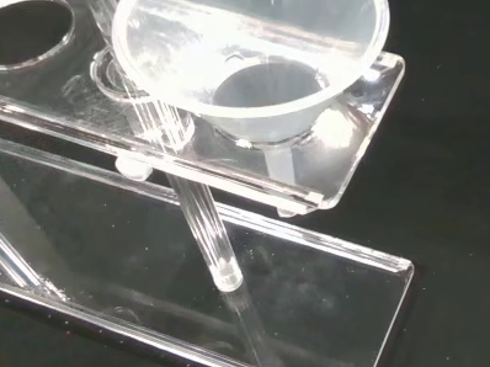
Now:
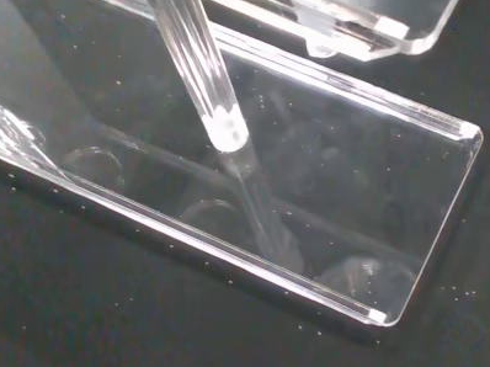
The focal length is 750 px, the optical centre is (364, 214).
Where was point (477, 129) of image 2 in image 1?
[409, 263]
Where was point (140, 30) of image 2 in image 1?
[160, 209]
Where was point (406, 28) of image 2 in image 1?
[322, 196]
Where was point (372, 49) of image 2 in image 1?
[307, 208]
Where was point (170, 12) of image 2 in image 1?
[189, 197]
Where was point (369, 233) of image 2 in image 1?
[335, 343]
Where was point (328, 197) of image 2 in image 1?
[303, 319]
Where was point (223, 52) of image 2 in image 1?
[224, 221]
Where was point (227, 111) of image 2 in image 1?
[226, 261]
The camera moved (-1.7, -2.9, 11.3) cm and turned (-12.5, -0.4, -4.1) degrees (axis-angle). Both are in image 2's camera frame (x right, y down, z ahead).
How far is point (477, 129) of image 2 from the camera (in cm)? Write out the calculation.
Match in image 1: (409, 263)
Lens distortion: small
Without the rotation = (409, 263) rotated by (12.5, 0.4, 4.1) degrees = (417, 102)
Disparity in x = 417 − 477 = -60 px
Pixels from centre = 417 − 364 = 53 px
Depth = (focal length × move right − pixels from centre × move ahead) / disparity = (750 × (-1.7) − 53 × 11.3) / (-60) = (-1275 − 598.9) / (-60) = -1873.9 / (-60) = 31.2 cm
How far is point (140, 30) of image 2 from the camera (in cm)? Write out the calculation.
Match in image 1: (160, 209)
Lens distortion: small
Without the rotation = (160, 209) rotated by (12.5, 0.4, 4.1) degrees = (167, 28)
Disparity in x = 167 − 140 = 27 px
Pixels from centre = 167 − 364 = -197 px
Depth = (focal length × move right − pixels from centre × move ahead) / disparity = (750 × (-1.7) − (-197) × 11.3) / 27 = (-1275 − (-2226.1)) / 27 = 951.1 / 27 = 35.2 cm
